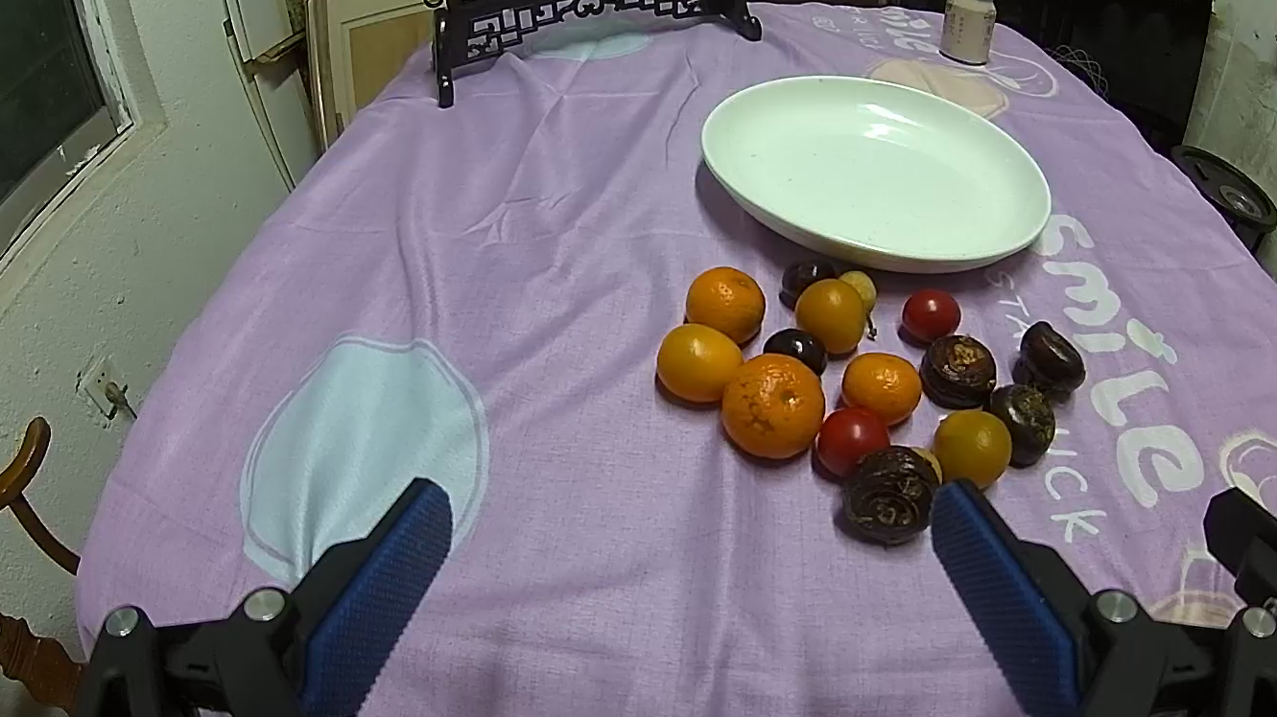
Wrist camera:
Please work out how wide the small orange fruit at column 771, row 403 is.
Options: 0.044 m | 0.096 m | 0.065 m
0.044 m

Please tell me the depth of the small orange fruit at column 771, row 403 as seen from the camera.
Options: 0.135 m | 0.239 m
0.239 m

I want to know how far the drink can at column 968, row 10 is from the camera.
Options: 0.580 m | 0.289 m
0.580 m

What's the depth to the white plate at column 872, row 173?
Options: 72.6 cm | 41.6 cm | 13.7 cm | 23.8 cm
41.6 cm

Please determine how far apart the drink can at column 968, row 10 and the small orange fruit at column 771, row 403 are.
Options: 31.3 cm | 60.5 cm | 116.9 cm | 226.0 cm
60.5 cm

